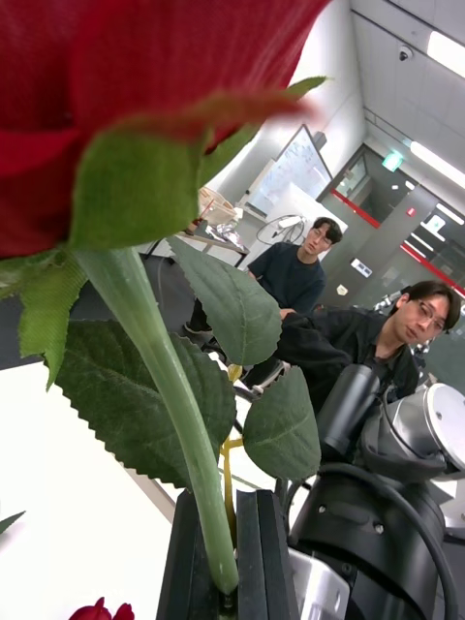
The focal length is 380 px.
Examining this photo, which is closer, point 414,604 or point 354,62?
point 414,604

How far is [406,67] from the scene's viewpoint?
3638 millimetres

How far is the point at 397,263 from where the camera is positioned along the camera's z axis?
4.88 metres

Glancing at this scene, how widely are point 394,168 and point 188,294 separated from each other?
3.49m

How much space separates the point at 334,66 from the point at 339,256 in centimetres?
221.4

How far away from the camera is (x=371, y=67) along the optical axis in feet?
13.19

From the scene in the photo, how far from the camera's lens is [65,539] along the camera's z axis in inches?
17.20

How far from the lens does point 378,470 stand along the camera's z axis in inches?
9.11

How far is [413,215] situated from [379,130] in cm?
128.5

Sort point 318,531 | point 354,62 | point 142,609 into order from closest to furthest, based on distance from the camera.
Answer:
point 318,531, point 142,609, point 354,62

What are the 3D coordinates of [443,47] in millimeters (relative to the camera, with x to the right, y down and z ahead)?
(1747, -2158, 3085)

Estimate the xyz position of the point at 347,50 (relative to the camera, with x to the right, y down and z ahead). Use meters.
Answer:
(1.184, -2.633, 3.806)

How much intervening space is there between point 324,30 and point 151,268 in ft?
8.63

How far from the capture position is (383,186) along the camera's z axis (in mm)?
5113

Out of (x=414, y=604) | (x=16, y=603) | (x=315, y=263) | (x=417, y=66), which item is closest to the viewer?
(x=414, y=604)

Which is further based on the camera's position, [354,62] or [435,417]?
[354,62]

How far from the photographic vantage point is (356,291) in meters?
5.02

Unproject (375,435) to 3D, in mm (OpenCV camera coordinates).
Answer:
(96, 83, 251)

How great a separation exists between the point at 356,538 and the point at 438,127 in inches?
197.48

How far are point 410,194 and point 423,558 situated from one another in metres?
5.44

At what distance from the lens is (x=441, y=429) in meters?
0.24

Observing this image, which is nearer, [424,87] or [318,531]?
[318,531]

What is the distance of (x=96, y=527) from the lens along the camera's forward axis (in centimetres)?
47.1
